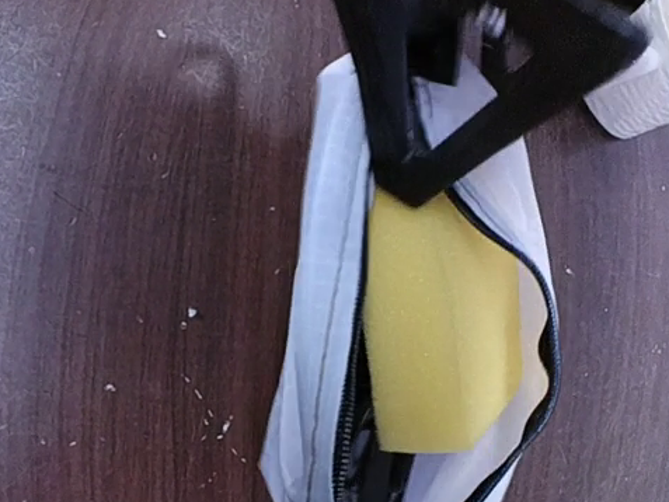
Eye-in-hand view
**Using depth, how far is the yellow sponge at pixel (441, 328) from the white pouch at pixel (324, 341)? Answer in a sentence.**
The real-world distance between the yellow sponge at pixel (441, 328) and the white pouch at pixel (324, 341) is approximately 1.3 in.

**Let me know the depth of the yellow sponge at pixel (441, 328). Answer in a sentence.**
The range from the camera to the yellow sponge at pixel (441, 328) is 4.5 in.

**i need the depth for the white pouch at pixel (324, 341)
Answer in a sentence.**
The white pouch at pixel (324, 341) sits 3.7 in from the camera.

**Based on this photo, what's the distance between the surface at (98, 303) and the surface at (668, 2)? Answer in a sentence.**
Going straight from the surface at (98, 303) to the surface at (668, 2) covers 15.6 in.

**between the surface at (652, 60) and the surface at (35, 32) which is further from camera
Answer in a sentence.**
Between the surface at (652, 60) and the surface at (35, 32), the more distant from the lens is the surface at (652, 60).

**Between the surface at (35, 32) and the surface at (37, 333), what's the distance? Answer in a sentence.**
The distance of the surface at (35, 32) from the surface at (37, 333) is about 5.0 in.

